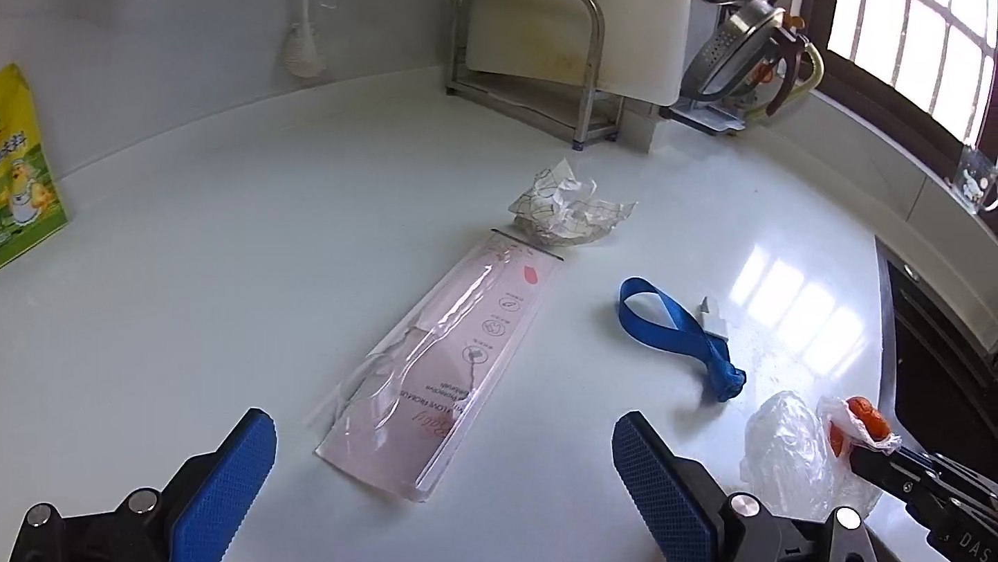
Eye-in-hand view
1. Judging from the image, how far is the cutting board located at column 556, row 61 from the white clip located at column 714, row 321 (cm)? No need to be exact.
Somewhere around 31cm.
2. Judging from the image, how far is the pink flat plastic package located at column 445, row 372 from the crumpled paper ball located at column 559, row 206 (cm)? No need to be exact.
Somewhere around 11cm.
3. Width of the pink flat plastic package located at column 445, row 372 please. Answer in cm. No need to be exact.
I'd estimate 6cm.
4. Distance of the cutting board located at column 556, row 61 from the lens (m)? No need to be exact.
The camera is 0.39m from the cutting board located at column 556, row 61.
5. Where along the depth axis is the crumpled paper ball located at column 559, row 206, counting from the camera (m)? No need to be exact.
It's roughly 0.23m from the lens.
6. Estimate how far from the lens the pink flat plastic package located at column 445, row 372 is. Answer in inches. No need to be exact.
I'd say 8in.
